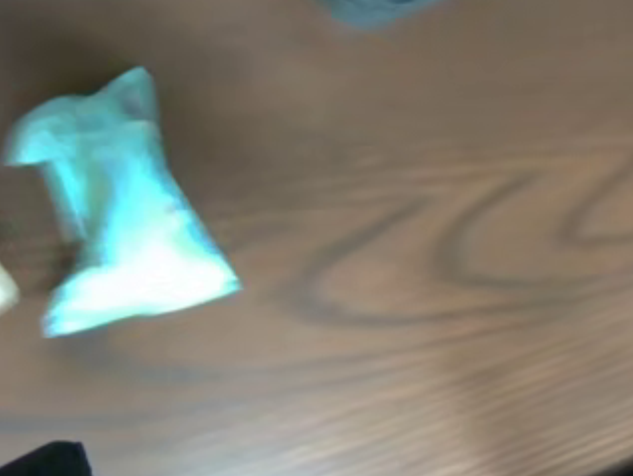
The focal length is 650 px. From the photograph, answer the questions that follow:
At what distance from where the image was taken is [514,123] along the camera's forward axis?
1.402ft

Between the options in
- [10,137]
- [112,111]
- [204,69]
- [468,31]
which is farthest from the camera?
[468,31]

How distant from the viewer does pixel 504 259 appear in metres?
0.405

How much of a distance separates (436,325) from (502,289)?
52mm

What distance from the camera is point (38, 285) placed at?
33.8cm

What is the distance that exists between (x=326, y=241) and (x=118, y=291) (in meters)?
0.120

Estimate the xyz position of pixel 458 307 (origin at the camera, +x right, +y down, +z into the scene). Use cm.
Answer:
(8.8, 4.2, 39.1)

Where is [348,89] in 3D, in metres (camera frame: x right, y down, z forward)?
(0.021, -0.091, 0.401)

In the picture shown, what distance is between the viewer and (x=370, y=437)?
0.362 metres

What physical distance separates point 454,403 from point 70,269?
0.223 meters

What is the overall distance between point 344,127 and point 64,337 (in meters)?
0.191

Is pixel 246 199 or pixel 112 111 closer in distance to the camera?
pixel 112 111

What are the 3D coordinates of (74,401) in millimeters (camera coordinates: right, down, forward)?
(-116, 80, 331)

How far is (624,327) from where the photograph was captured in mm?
418

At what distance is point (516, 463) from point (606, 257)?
15.3 centimetres

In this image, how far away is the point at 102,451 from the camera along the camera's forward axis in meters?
0.330

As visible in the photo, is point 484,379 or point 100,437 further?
point 484,379

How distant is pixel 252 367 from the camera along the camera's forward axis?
35.4 centimetres

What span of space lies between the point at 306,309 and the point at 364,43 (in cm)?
17.1

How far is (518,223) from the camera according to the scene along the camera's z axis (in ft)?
1.354

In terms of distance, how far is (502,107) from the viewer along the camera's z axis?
16.81 inches

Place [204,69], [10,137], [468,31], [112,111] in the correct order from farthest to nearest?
[468,31]
[204,69]
[10,137]
[112,111]
